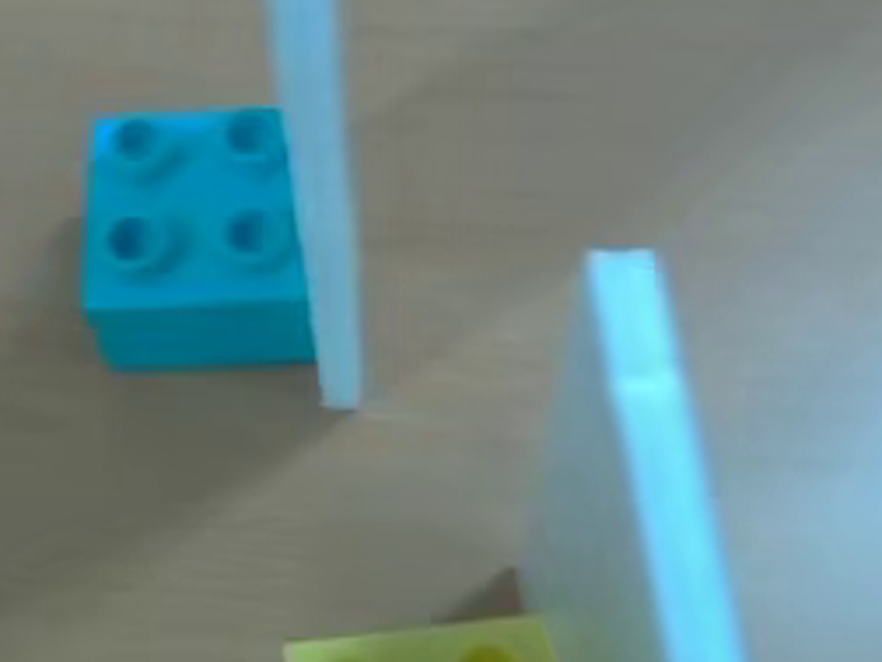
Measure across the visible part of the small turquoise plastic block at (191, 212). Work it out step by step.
Actual span: about 3.6 cm
Opposite edges: (186, 114), (200, 366)
Apparent span = sqrt((200 - 186)^2 + (366 - 114)^2) = 252 px
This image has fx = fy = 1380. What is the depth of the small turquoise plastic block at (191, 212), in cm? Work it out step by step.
Distance = focal length * actual span / apparent span = 1380 * 3.6 / 252 = 19.7 cm
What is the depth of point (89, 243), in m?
0.19
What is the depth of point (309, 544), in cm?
19.1
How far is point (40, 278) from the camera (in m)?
0.21
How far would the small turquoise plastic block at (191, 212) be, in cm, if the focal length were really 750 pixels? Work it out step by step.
Distance = focal length * actual span / apparent span = 750 * 3.6 / 252 = 10.7 cm
